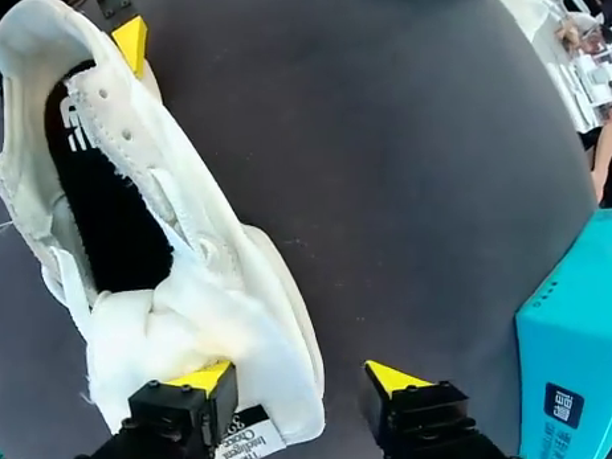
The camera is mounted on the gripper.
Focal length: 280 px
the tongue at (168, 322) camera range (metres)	0.092
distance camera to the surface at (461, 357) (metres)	0.197
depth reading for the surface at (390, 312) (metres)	0.186
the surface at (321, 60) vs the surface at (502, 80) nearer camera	surface at (321, 60)
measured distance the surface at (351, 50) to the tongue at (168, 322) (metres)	0.229
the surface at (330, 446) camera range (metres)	0.172
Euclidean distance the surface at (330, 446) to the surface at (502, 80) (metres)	0.415
